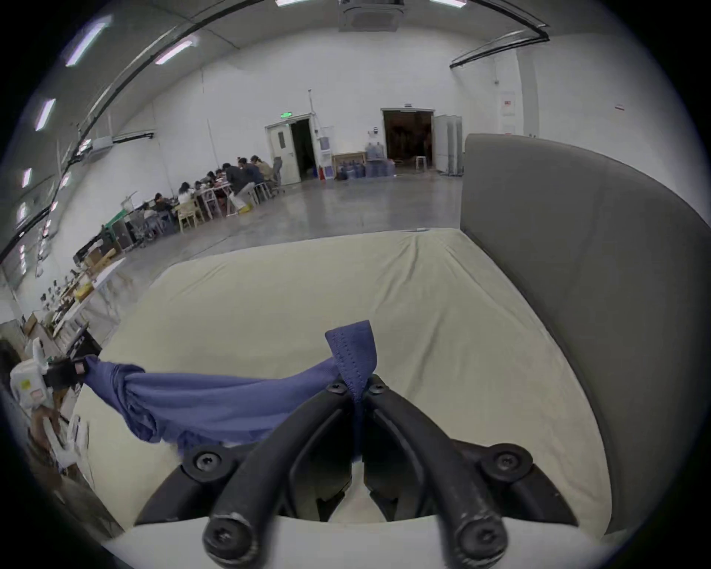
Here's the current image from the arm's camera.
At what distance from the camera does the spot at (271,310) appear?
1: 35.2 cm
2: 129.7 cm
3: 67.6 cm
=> 3
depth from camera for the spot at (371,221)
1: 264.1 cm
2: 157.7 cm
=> 1
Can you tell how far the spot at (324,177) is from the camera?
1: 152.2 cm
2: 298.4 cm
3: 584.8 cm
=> 3
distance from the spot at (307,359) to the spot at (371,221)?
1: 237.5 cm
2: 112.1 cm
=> 1
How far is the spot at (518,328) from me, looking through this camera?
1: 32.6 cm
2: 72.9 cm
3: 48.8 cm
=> 3
